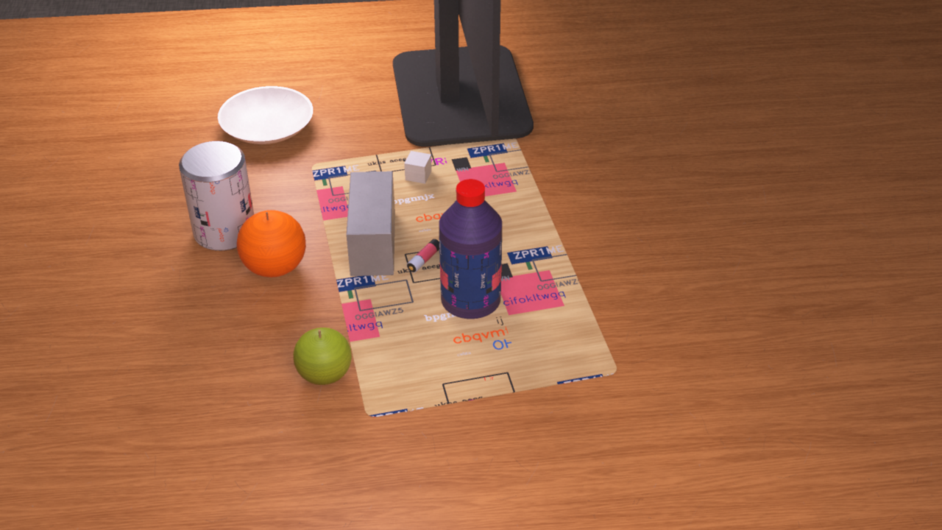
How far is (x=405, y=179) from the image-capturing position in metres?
1.492

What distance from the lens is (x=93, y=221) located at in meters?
1.437

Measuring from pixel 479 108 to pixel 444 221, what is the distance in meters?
0.379

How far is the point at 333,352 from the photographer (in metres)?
1.208

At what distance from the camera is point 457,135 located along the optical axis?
1.547 m

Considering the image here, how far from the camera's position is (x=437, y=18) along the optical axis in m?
1.535

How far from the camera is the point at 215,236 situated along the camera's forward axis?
137.6cm

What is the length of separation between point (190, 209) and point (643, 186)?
550mm

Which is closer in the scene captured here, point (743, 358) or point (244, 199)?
point (743, 358)

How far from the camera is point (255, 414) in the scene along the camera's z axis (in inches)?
47.69

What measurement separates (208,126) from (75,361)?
0.432m

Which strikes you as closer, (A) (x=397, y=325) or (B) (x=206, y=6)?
(A) (x=397, y=325)

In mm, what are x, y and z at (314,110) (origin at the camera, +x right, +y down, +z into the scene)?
(-211, -208, 1606)

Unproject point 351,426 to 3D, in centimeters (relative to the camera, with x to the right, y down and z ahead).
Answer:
(-12.0, 16.3, 119.9)

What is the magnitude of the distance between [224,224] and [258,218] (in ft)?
0.189

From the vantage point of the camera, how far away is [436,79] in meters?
1.627

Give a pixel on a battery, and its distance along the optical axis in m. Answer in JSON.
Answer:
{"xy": [423, 255], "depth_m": 1.368}

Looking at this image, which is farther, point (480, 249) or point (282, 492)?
point (480, 249)

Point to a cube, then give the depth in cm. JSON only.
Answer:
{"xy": [418, 167], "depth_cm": 147.3}
